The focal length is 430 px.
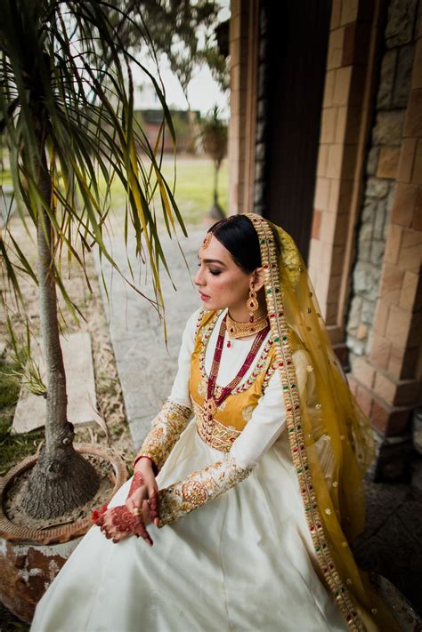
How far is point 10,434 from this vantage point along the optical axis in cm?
320

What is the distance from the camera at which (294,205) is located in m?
4.34

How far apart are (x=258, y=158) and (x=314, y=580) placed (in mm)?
4378

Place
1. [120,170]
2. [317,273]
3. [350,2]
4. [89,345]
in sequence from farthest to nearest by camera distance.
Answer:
[89,345], [317,273], [350,2], [120,170]

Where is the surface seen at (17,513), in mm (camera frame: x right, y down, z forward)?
(-871, 889, 1915)

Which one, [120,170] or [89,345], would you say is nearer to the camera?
[120,170]

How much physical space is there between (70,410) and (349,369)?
230 centimetres

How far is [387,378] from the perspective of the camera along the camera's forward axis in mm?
2809

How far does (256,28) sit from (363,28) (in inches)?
84.3

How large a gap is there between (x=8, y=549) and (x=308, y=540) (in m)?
1.20

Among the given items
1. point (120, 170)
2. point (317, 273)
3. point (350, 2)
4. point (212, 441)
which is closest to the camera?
point (120, 170)

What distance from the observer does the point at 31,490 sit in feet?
6.32

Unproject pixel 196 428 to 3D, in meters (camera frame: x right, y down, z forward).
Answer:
(-0.07, 0.54, 2.04)

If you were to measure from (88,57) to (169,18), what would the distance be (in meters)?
6.15

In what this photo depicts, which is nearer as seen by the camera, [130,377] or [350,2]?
[350,2]

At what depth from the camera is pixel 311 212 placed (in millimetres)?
4016

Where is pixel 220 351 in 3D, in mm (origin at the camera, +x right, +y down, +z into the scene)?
(40, 153, 1831)

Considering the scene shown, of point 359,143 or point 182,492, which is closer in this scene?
point 182,492

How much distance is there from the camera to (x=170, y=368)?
4137 mm

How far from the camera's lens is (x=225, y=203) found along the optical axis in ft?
44.2

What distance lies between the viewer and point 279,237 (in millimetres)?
1623

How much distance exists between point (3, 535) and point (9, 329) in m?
0.85

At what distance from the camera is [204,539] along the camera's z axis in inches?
60.6
